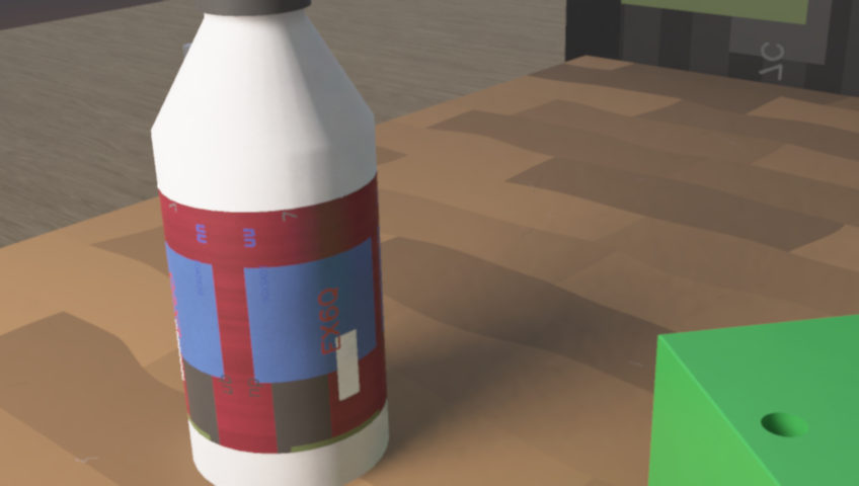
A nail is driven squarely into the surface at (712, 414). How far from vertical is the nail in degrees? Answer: 89°.
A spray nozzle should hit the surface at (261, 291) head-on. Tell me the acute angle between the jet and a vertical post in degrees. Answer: 90°.
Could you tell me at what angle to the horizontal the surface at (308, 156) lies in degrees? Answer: 90°.
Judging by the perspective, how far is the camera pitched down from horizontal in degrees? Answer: 23°.
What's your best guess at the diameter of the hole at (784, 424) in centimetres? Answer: 1.0 cm.
